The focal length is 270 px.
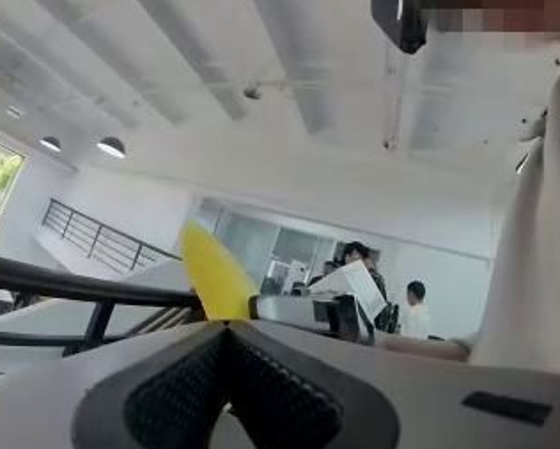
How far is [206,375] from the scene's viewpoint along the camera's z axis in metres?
0.094

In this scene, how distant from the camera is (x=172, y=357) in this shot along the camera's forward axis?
78 mm

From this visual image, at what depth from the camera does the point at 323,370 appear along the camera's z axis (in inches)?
3.09

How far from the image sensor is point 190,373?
0.274 ft

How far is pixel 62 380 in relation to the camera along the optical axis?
5.5 centimetres

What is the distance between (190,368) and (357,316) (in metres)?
0.252

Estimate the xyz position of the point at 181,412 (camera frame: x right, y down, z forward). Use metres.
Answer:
(-0.031, 0.065, 0.079)

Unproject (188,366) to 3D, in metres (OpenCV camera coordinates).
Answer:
(-0.029, 0.049, 0.083)

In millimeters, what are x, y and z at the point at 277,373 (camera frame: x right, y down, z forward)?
(0, 49, 84)

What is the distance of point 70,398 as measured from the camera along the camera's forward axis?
0.164ft

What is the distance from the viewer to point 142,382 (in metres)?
0.064

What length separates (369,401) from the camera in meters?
0.065

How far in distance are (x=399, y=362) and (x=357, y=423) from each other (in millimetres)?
30

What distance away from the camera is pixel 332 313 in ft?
1.002

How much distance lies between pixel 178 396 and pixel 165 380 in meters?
0.012
